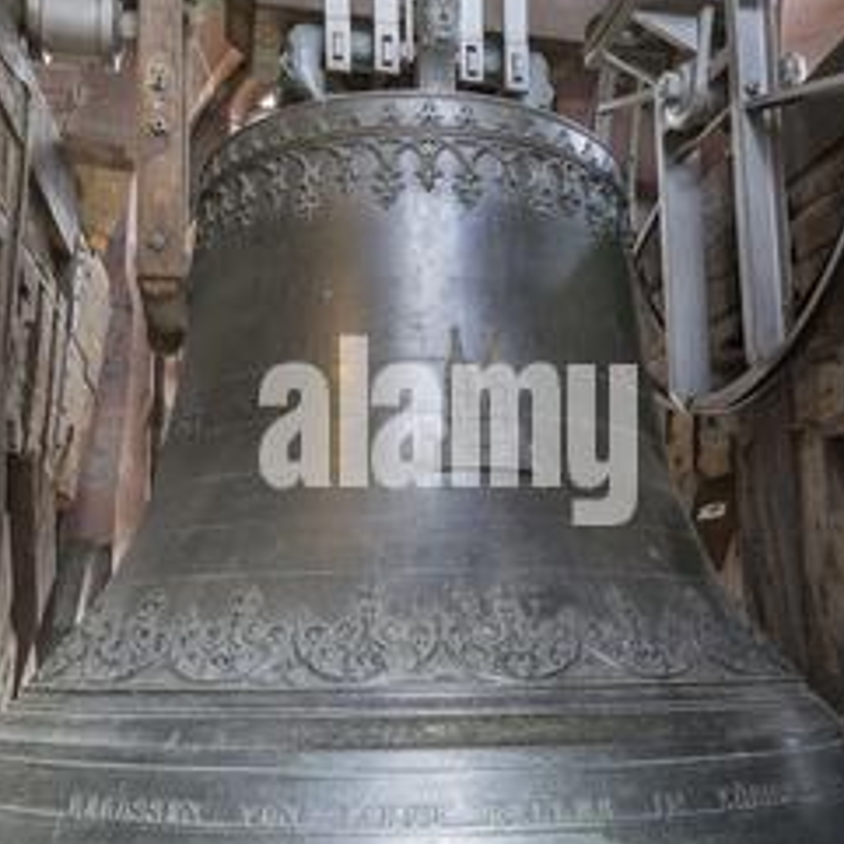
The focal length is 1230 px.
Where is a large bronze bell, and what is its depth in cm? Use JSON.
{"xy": [404, 597], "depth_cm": 172.7}
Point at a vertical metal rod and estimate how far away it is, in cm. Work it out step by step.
Location: (684, 267)
Opposite edges: (663, 99), (691, 400)
Size in the image = √((691 − 663)² + (400 − 99)²) = 302 px
Physical size ≈ 71.0 cm
Depth = focal length × physical size ÷ size in the image = 1230 × 71.0 ÷ 302 = 289.2 cm
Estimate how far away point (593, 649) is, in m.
1.709
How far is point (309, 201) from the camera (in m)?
2.003
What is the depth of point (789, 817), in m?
1.655
